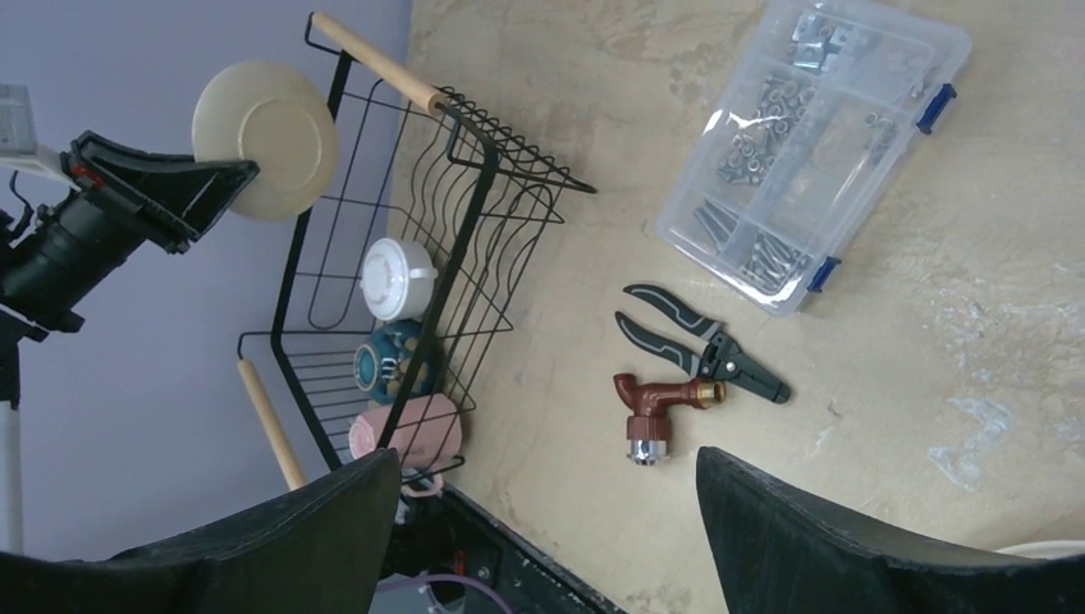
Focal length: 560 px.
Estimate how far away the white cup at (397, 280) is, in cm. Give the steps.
Actual span ≈ 10.3 cm
Edge pixels: (390, 320), (405, 241)
Span in pixels = √((405 − 390)² + (320 − 241)²) = 80 px
Depth = focal length × actual span ÷ span in pixels = 560 × 10.3 ÷ 80 = 72.1 cm
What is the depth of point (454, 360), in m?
0.729
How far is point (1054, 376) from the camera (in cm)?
32.1
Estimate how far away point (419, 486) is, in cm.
70.9
